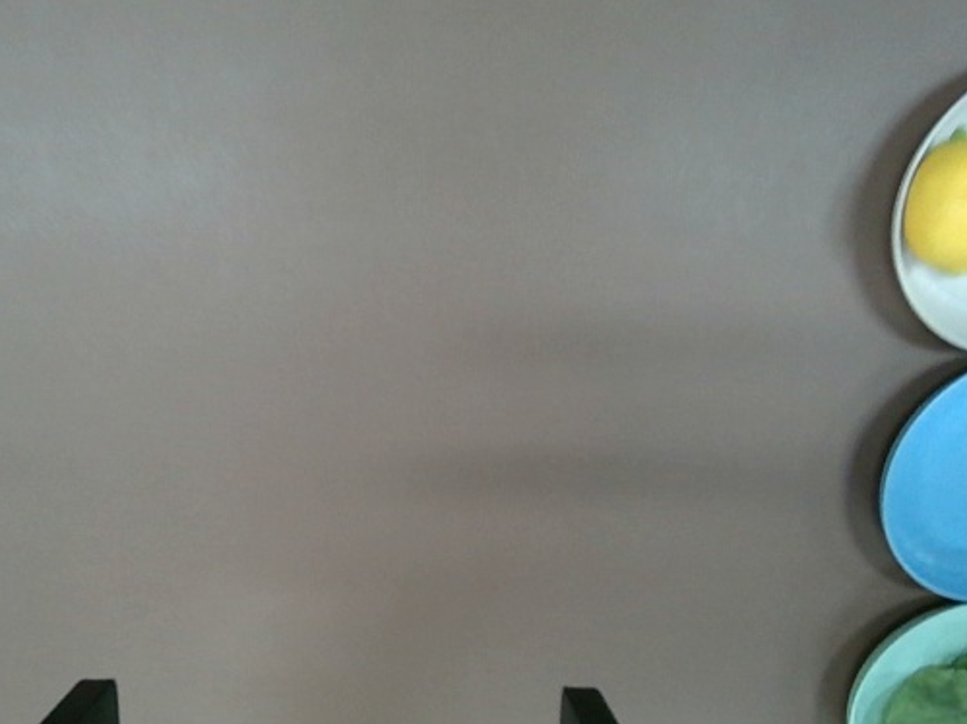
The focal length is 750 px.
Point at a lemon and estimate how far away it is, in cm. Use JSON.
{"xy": [954, 206], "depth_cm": 47.3}
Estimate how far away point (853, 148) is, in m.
0.508
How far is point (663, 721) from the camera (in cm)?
62.4
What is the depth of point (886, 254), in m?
0.528
